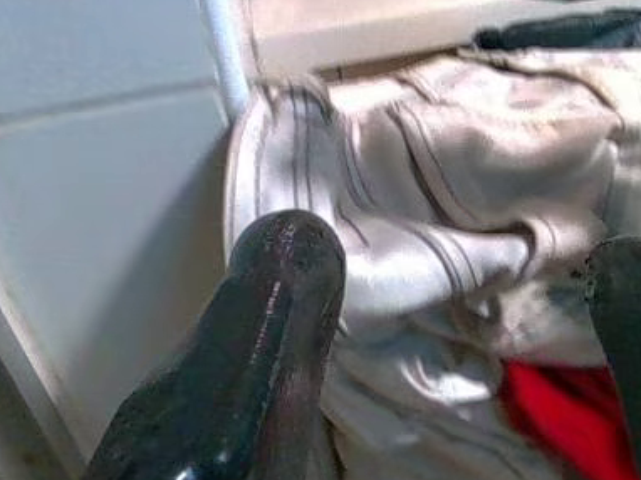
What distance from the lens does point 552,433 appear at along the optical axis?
291mm

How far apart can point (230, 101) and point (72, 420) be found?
21.6 cm

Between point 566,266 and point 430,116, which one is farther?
point 430,116

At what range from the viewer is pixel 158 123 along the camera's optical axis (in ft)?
1.034

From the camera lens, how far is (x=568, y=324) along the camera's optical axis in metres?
0.296

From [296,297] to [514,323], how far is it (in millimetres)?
226

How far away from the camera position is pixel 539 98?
43.0 centimetres

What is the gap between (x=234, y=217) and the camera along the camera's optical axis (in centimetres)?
27.7

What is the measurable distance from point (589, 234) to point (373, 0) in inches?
17.56

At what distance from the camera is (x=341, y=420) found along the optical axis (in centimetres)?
36.1

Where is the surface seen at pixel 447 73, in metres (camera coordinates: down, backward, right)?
(-0.119, -0.474, 0.090)

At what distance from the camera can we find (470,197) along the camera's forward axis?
1.043ft

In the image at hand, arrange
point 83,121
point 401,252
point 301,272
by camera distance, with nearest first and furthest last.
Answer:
1. point 301,272
2. point 401,252
3. point 83,121

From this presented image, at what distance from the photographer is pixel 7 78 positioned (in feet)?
0.957

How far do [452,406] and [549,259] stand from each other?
0.276 ft

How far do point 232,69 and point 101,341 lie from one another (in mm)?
169

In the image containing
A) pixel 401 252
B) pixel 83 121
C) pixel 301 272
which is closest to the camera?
pixel 301 272

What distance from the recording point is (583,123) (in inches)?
13.01

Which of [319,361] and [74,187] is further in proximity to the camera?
[74,187]

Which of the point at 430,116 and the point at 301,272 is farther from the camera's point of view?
the point at 430,116

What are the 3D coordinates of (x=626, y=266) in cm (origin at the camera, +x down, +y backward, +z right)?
(0.4, -9.1, 4.2)

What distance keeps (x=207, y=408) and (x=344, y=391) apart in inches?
11.44

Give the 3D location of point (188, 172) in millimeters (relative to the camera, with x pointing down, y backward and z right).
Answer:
(-32, -332, -61)
